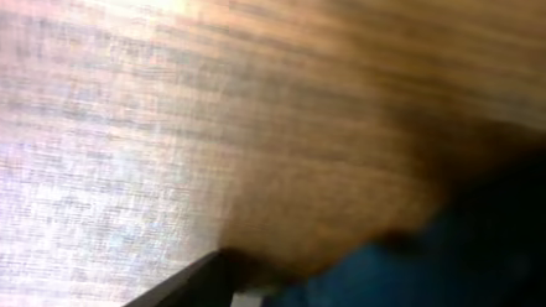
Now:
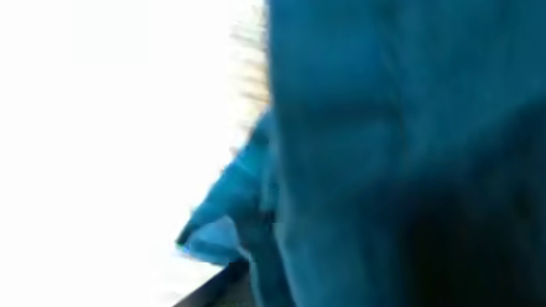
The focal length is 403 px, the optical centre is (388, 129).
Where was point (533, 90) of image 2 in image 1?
out of view
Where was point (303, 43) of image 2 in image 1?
out of view
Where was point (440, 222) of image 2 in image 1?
out of view
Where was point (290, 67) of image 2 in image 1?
out of view
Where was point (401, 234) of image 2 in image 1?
out of view
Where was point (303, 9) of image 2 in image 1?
out of view
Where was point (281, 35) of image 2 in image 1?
out of view
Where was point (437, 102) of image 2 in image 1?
out of view
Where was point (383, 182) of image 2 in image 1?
out of view
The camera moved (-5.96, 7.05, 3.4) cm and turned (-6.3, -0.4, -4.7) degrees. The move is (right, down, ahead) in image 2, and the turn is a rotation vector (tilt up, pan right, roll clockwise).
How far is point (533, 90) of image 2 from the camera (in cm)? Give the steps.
Match in image 1: out of view, so can't triangulate
Depth by eye: about 10.6 cm
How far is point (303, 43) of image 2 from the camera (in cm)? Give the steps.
Match in image 1: out of view, so can't triangulate
Depth by eye: about 8.5 cm
